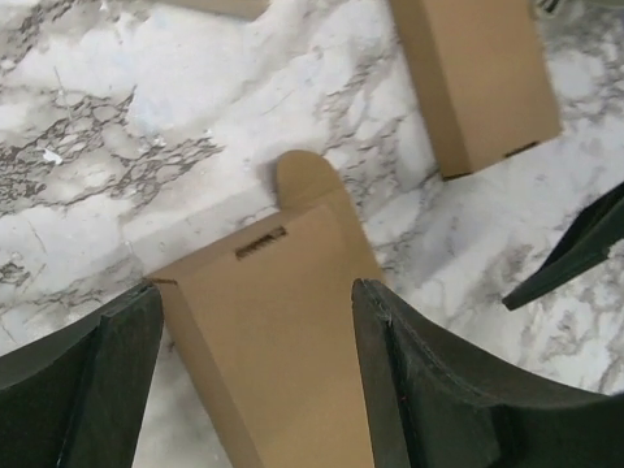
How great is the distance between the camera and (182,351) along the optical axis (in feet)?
0.850

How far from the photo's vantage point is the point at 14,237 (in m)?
0.226

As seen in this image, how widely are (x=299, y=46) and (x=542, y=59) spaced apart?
0.231 metres

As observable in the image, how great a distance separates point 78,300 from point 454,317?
27.2cm

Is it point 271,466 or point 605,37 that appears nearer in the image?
point 271,466

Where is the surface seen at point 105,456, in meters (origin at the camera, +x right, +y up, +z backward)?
(-0.041, -0.044, -0.099)

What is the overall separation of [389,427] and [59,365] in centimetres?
6.7

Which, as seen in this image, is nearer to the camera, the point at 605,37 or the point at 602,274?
the point at 602,274

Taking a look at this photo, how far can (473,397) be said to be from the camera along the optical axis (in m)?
0.067

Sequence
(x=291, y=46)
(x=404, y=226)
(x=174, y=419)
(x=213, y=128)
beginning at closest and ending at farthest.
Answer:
(x=174, y=419) < (x=213, y=128) < (x=291, y=46) < (x=404, y=226)

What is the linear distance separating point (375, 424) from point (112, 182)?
188 mm

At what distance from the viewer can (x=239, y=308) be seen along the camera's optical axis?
0.763 feet

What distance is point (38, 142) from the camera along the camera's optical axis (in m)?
0.235

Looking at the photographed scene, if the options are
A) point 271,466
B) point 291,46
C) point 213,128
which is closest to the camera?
point 271,466

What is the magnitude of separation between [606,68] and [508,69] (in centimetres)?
24.6

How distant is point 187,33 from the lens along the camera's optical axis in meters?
0.284

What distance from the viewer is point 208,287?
0.224 metres

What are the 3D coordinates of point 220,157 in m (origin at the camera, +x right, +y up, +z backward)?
(-0.053, 0.044, -0.290)

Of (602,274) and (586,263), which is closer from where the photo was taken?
(586,263)

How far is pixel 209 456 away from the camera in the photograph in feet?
0.897

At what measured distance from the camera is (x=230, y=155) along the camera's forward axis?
29.5cm

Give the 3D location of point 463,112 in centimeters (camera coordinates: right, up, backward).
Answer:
(10.8, 8.7, -37.1)

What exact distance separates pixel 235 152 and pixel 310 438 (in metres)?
0.161
